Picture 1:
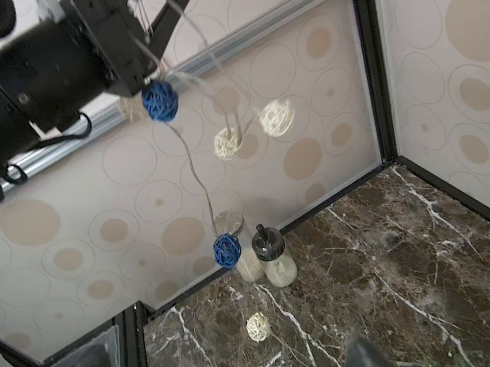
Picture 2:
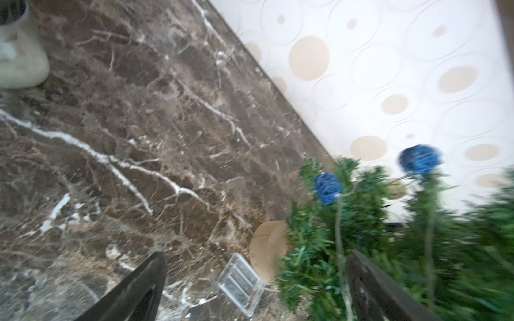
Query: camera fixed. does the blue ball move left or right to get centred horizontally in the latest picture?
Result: Left
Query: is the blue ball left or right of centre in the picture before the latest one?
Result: Left
